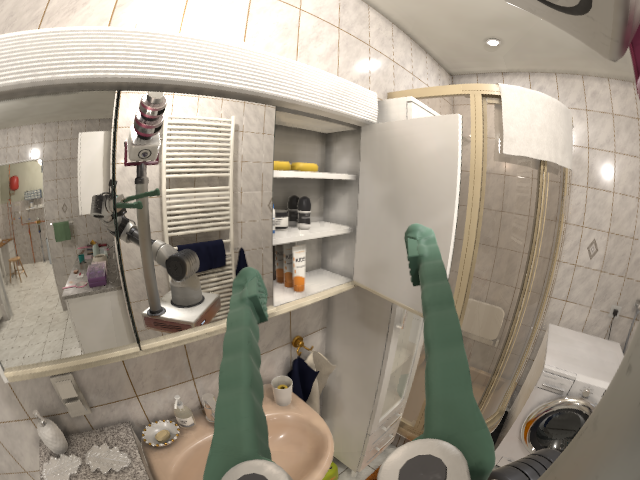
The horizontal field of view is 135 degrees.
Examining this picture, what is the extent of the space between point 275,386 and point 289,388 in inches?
2.92

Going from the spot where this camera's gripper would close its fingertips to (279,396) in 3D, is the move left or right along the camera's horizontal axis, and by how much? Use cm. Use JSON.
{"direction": "left", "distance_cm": 14.5}

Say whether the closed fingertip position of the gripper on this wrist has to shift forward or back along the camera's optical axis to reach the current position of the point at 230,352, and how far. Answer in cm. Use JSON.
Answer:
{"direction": "back", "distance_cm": 7.7}

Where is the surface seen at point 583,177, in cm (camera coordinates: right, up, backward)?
(163.2, 38.7, -107.7)

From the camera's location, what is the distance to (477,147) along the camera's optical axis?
34.29 inches

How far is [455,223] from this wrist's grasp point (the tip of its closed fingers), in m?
0.486

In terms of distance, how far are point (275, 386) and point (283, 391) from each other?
0.068 m

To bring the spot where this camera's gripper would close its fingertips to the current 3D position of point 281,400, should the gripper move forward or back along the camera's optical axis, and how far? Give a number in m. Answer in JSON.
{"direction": "forward", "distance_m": 0.633}

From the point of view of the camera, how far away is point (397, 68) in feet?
3.764

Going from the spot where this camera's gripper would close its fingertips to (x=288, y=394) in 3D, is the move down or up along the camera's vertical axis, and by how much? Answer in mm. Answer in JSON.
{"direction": "down", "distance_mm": 506}

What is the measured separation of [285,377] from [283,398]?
0.254 ft

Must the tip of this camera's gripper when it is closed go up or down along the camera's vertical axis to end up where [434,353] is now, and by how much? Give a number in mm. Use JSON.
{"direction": "down", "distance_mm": 18}

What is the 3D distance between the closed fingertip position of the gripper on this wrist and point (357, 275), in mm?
693

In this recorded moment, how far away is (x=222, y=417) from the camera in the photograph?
0.207 feet

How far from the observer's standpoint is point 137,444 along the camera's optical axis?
524 millimetres

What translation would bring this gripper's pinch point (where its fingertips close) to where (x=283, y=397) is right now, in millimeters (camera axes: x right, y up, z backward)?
(-132, -516, -628)

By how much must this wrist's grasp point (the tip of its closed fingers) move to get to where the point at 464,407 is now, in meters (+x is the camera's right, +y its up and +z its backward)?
(0.024, -0.023, 0.125)

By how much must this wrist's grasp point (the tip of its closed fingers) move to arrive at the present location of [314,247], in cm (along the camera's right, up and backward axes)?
(-2.8, -1.2, -80.3)

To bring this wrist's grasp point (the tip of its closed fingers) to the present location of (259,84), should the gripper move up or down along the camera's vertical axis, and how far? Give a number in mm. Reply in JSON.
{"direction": "up", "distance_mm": 333}

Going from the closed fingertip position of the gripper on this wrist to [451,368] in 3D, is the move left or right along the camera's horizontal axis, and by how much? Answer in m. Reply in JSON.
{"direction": "right", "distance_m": 0.026}
